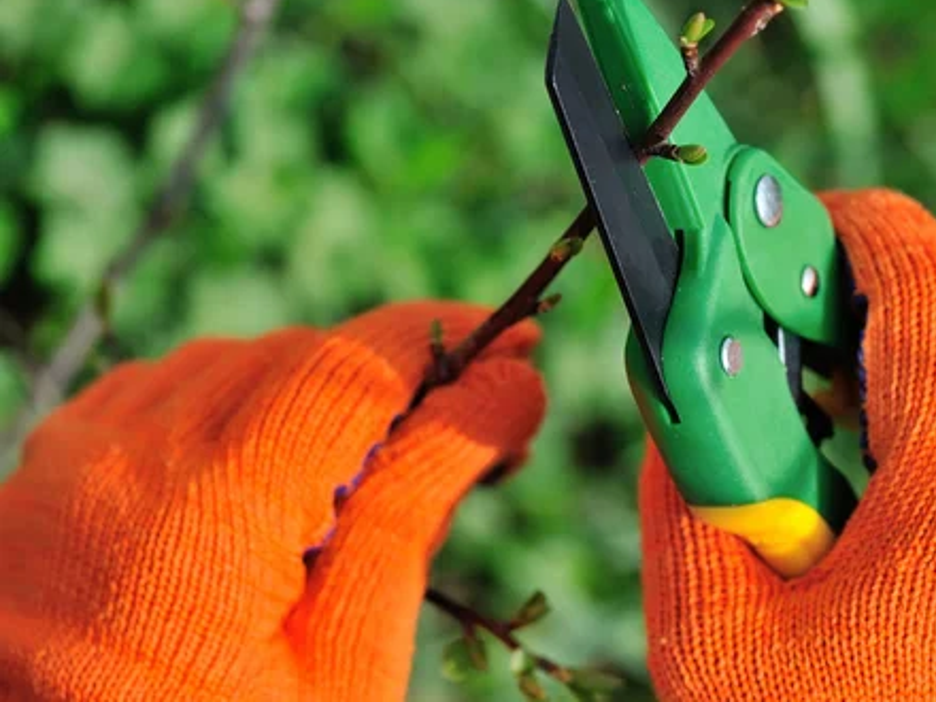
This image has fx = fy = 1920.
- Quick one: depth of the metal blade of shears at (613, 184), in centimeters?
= 32.7
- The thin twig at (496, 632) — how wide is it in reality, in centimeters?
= 0.3
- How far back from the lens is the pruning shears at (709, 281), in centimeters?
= 34.4
